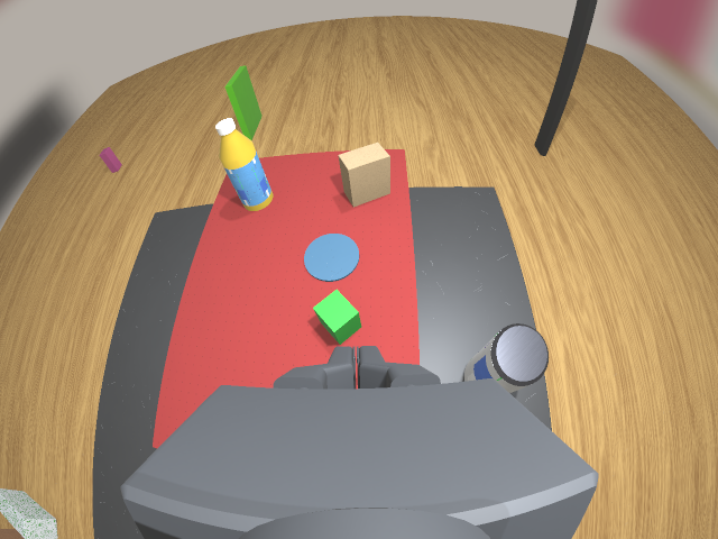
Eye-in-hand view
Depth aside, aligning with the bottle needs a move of 18.2 centimeters to the left and 20.0 centimeters up.
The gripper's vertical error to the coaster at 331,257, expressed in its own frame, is 5.0 centimeters up.
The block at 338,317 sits 23.6 centimeters from the gripper's fingertips.
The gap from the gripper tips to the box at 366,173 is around 39.4 centimeters.
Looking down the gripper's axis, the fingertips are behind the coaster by 34.2 centimeters.
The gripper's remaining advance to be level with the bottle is 33.3 centimeters.
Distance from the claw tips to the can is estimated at 19.8 centimeters.
